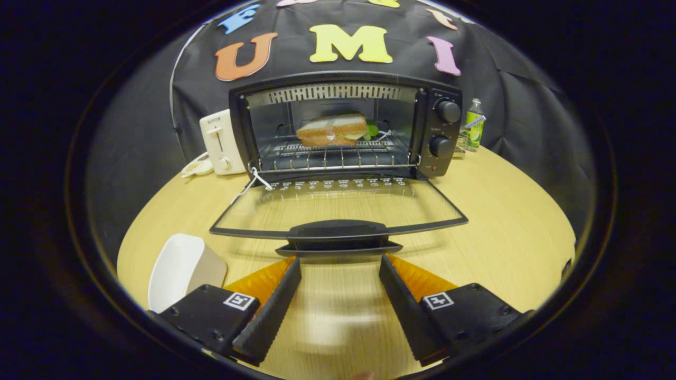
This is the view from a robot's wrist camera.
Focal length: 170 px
[request] If I'm looking through this camera, how far away is the surface at x=247, y=115 in m?
[reply] Approx. 0.186 m
[request] Does the surface at x=353, y=310 or the surface at x=272, y=300 sit farther from the camera?
[reply] The surface at x=353, y=310
[request] As seen in the photo, which lies farther from the camera: the surface at x=410, y=159 or the surface at x=223, y=188?
[reply] The surface at x=223, y=188
[request] What depth does the camera see the surface at x=432, y=139 at in m?
[reply] Approx. 0.211 m
[request] What's the distance to the surface at x=291, y=202 from the camera position in m?
[reply] Approx. 0.244 m
